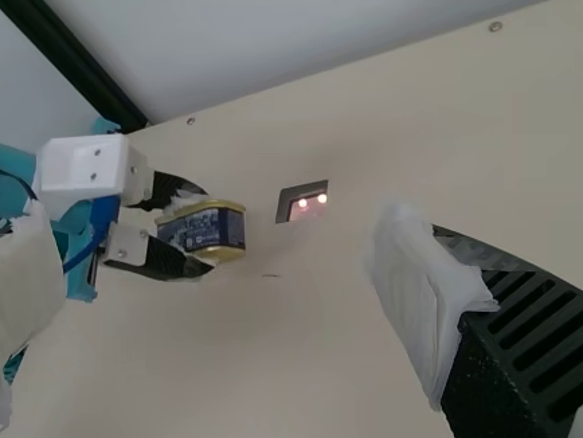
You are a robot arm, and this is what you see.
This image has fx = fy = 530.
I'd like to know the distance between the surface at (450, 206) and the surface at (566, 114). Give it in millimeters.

135 mm

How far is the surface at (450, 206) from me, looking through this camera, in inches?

20.3 in

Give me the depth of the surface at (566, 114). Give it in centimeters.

51.7 cm

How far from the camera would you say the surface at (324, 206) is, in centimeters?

59.0 cm

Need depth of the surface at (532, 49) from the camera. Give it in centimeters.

58.1 cm

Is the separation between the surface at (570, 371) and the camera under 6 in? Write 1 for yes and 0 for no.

1

